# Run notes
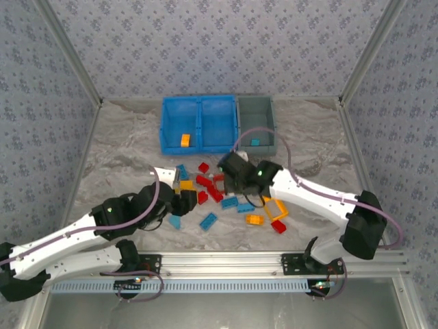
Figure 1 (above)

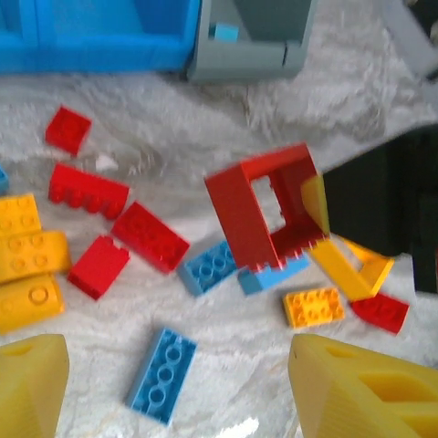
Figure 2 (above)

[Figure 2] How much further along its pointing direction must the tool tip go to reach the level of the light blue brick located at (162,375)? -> 0.127 meters.
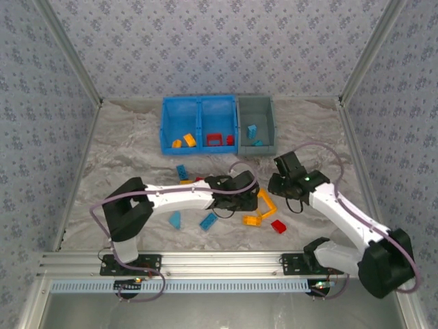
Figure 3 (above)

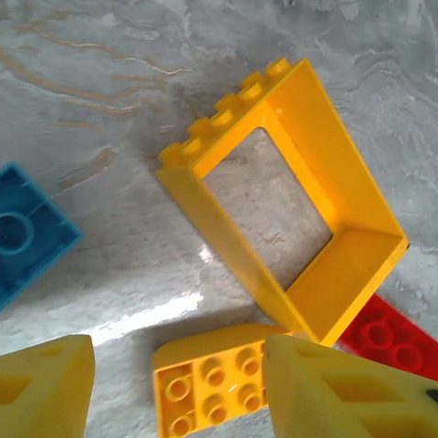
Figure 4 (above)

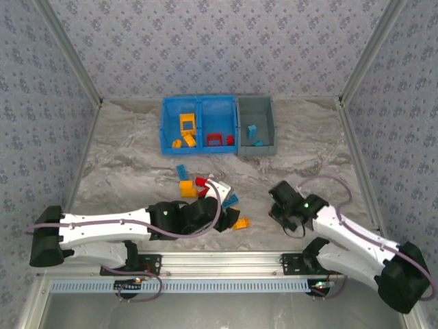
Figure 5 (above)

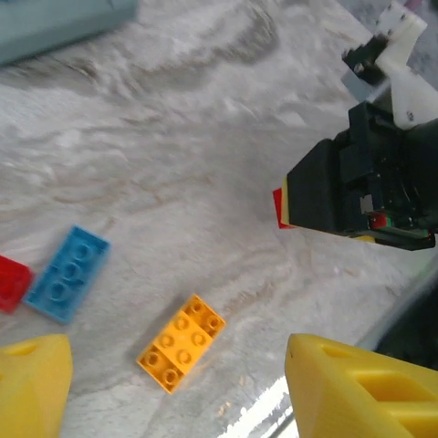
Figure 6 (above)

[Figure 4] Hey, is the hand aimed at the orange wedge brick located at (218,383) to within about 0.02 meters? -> No.
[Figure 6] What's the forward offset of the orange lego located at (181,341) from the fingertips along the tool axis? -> 0.118 meters.
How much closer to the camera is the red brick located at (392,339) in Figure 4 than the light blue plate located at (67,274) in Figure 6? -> 0.071 meters.
